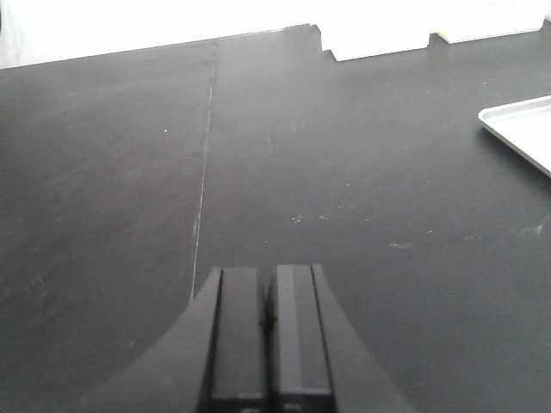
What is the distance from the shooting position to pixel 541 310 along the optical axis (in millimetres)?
245

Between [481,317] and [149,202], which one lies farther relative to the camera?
[149,202]

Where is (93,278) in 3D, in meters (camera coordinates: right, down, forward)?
(-0.125, 0.066, 0.311)

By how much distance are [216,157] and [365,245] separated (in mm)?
191

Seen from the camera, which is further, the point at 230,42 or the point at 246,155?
the point at 230,42

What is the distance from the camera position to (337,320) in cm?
8.9

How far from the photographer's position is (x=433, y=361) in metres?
0.23

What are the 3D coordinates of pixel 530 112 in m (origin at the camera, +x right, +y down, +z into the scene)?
(0.257, -0.073, 0.412)

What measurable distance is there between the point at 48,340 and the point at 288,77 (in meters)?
0.43

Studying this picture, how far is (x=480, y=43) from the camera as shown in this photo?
58.0 centimetres

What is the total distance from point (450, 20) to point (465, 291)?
0.44m

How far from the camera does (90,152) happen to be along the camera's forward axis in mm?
472

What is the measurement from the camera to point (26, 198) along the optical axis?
411 mm

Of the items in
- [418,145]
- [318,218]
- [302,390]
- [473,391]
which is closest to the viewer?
[302,390]

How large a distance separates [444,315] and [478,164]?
165mm

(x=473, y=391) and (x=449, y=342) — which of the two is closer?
(x=473, y=391)

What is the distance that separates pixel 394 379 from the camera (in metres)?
0.22

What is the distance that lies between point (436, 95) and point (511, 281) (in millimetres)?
270

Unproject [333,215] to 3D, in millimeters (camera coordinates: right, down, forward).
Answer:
(54, 22, 335)

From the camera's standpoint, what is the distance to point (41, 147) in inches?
19.57

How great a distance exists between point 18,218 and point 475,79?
0.50 metres

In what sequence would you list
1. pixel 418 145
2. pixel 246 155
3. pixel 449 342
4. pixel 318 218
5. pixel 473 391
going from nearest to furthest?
pixel 473 391
pixel 449 342
pixel 318 218
pixel 418 145
pixel 246 155

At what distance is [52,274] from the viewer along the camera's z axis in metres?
0.32
